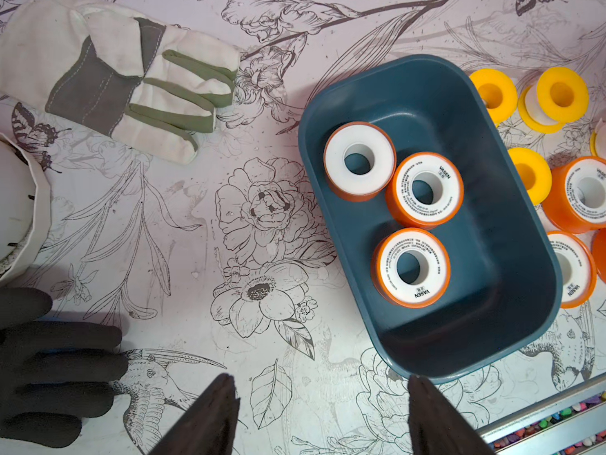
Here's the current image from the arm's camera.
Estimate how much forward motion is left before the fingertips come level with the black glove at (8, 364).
Approx. 10 centimeters.

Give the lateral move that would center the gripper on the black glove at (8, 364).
Left: 27 centimeters.

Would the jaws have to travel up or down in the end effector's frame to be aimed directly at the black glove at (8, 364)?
Down.

